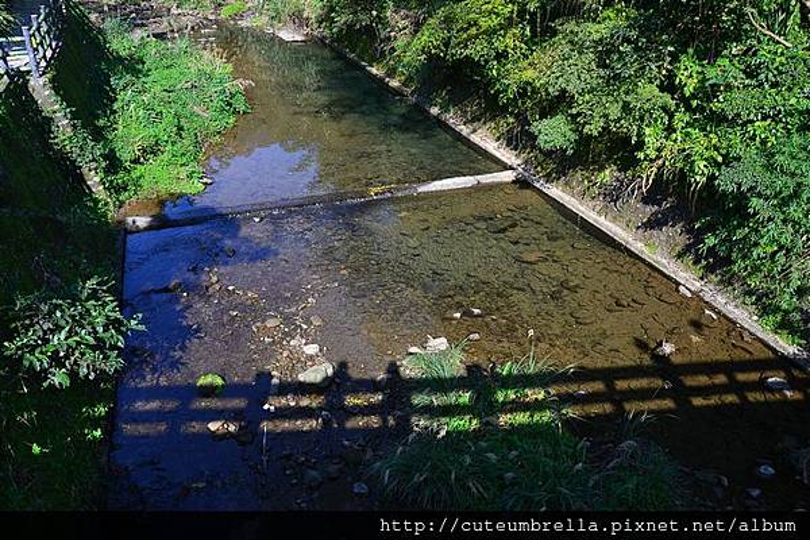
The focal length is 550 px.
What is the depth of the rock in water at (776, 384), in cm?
791.8
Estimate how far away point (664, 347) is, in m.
8.55
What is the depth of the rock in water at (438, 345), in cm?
889.1
